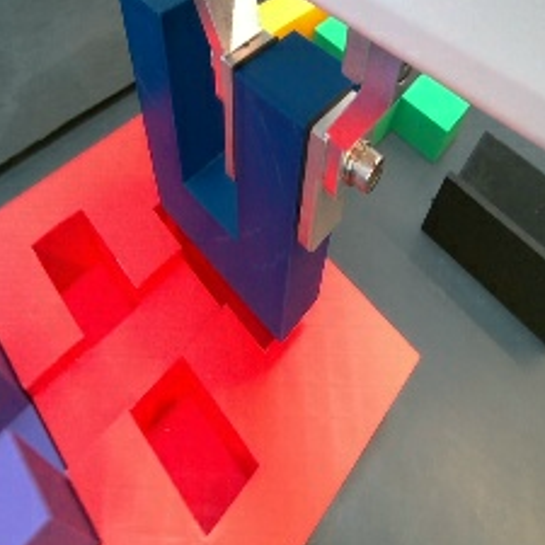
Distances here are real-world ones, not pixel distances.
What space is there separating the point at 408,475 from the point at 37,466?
0.678ft

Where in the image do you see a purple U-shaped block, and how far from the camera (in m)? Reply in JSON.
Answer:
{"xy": [3, 475], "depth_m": 0.121}

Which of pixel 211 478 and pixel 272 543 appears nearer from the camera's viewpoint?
pixel 272 543

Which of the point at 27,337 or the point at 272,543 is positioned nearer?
the point at 272,543

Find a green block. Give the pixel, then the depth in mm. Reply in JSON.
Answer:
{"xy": [432, 115], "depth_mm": 354}

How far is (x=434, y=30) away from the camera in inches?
2.58

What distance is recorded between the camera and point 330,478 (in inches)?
7.30

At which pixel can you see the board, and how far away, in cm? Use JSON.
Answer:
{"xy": [320, 379], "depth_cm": 20.7}

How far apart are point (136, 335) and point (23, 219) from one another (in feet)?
0.314

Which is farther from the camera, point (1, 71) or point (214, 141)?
point (1, 71)

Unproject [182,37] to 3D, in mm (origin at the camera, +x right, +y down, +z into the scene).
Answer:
(-37, -72, 153)

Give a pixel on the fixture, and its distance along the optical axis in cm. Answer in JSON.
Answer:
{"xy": [507, 236], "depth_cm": 27.7}

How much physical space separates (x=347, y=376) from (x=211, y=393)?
7.3 centimetres

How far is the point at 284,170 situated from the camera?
5.09 inches

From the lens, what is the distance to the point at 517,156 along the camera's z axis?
330 millimetres

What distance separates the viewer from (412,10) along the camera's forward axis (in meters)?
0.067

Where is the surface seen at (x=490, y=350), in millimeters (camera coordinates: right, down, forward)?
(162, 43, 287)

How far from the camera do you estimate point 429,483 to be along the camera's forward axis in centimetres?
24.1

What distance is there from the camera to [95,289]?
26.4 cm

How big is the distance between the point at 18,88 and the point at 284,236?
0.295 meters

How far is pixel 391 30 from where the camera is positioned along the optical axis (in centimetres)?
7.2
